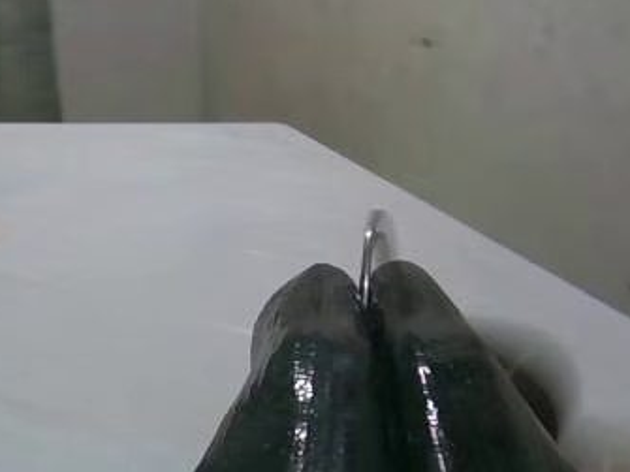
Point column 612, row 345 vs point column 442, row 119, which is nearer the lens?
Point column 612, row 345
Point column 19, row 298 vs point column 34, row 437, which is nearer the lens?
Point column 34, row 437
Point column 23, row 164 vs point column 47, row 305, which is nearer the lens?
Point column 47, row 305
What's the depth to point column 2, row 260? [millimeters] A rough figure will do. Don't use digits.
Four hundred eighty-six millimetres
